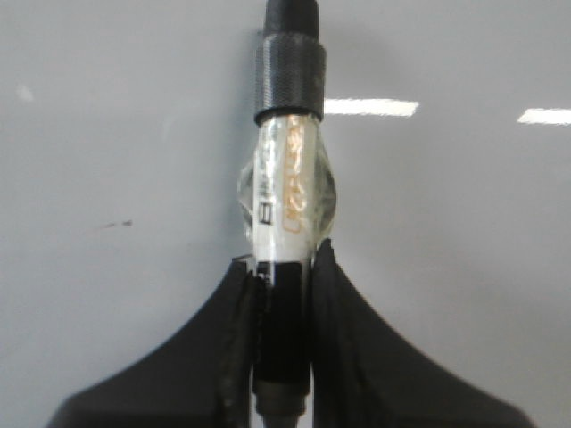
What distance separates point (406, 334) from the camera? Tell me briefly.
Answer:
Relative to the camera, point (406, 334) sits at a depth of 17.0 centimetres.
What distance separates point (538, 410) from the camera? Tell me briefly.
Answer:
Relative to the camera, point (538, 410) sits at a depth of 18.0 centimetres.
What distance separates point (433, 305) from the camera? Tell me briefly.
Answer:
Relative to the camera, point (433, 305) sits at a depth of 16.9 centimetres.
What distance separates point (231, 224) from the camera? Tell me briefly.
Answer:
Relative to the camera, point (231, 224) sits at a depth of 15.6 centimetres.
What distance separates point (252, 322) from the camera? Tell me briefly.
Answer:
Relative to the camera, point (252, 322) sits at a depth of 10.2 centimetres.
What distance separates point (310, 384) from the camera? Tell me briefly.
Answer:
Relative to the camera, point (310, 384) sits at a depth of 11.1 centimetres.
